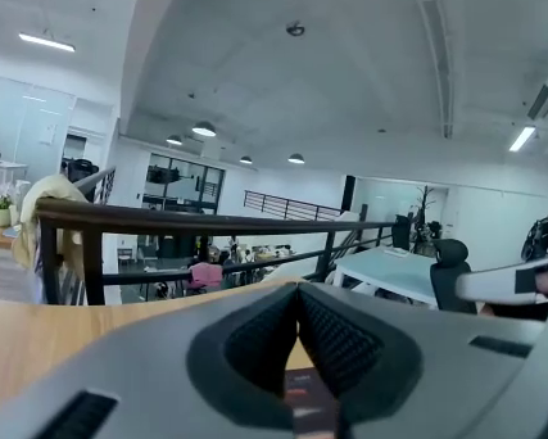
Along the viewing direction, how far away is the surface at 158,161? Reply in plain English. Close to 5.91 m.
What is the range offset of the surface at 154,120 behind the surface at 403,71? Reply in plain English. Something like 3.03 m.
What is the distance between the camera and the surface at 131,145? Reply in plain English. Estimated at 5.10 m.
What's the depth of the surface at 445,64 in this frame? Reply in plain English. Estimated at 1.51 m.
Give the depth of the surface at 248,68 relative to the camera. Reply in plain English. About 2.97 m from the camera.
